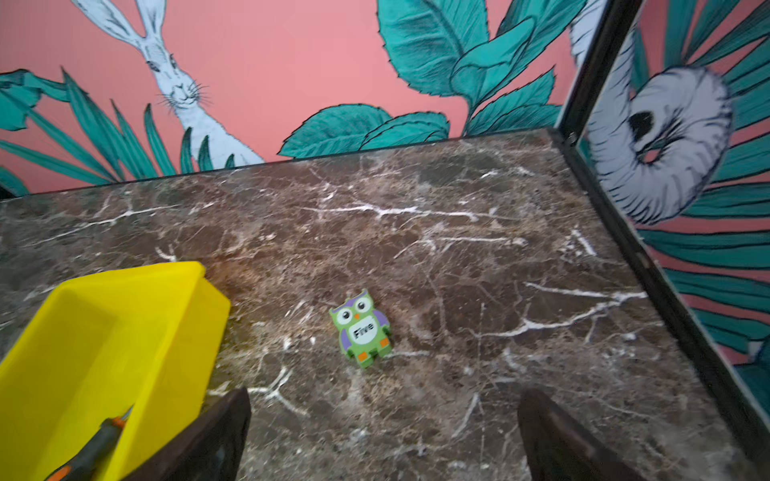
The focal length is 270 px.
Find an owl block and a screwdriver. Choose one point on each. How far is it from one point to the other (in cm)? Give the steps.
Owl block: at (362, 324), depth ≈ 28.5 cm
Screwdriver: at (78, 465), depth ≈ 24.0 cm
Difference across the image ≈ 27.2 cm
Depth difference = 28.5 − 24.0 = 4.5 cm
Distance = √(difference across the image² + depth difference²) = √(27.2² + 4.5²) = 27.6 cm
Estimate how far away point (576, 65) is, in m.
0.42
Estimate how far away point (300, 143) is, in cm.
52.3
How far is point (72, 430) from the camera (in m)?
0.28
